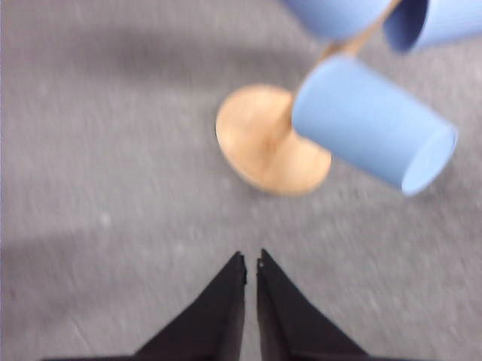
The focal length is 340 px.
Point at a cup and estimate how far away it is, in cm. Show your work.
Position in the image: (349, 109)
Opposite edges: (304, 82), (441, 170)
Size in pixels = sqrt((441 - 304)^2 + (170 - 82)^2) = 163 px
Real size ≈ 12.6 cm
Distance = focal length * real size / size in pixels = 340 * 12.6 / 163 = 26.3 cm
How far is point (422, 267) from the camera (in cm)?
41.2
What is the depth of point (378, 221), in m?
0.422
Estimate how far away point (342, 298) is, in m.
0.353
